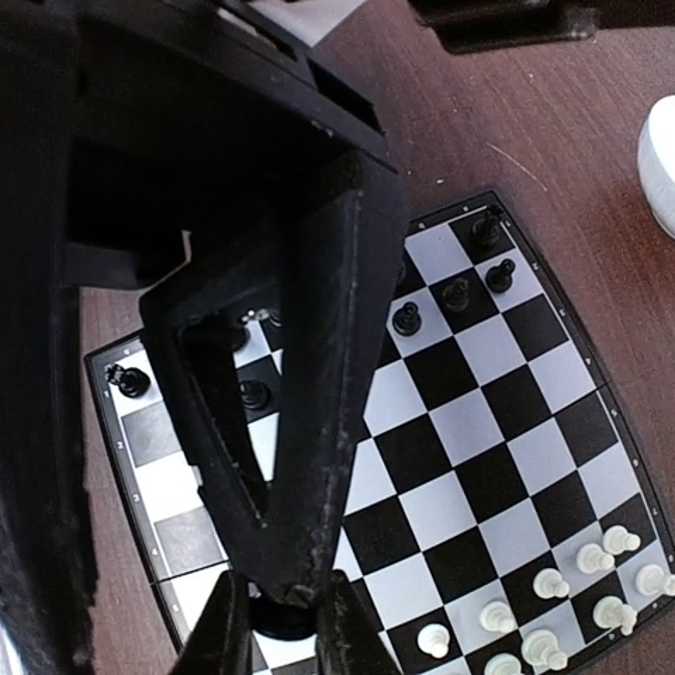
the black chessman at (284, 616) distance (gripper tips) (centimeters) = 1.2
